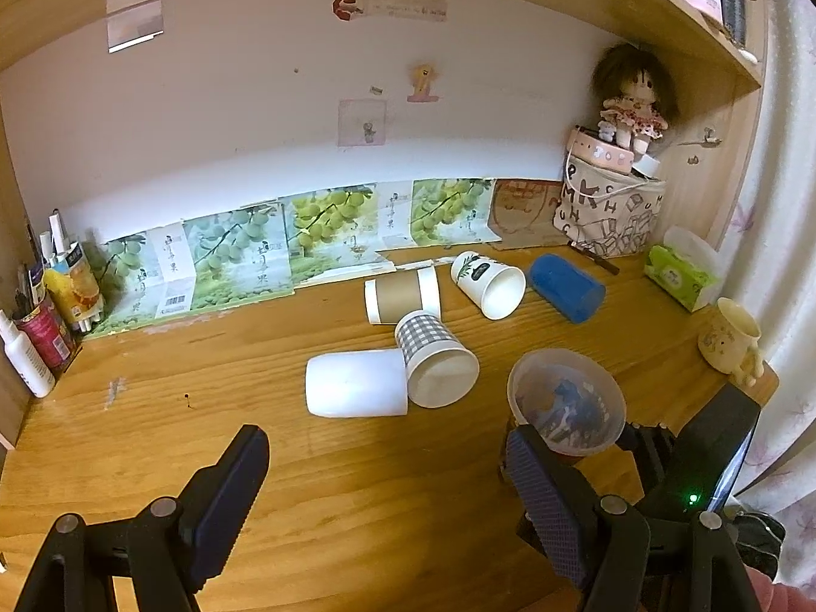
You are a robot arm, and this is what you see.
[request] Suppose the image were accidentally flipped left-to-right. On which side of centre would the doll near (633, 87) then be, left or right?
[reply] Left.
[request] With the photo rotated by two full turns, is the doll to the right or left of the white printed cup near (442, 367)?
[reply] Right.
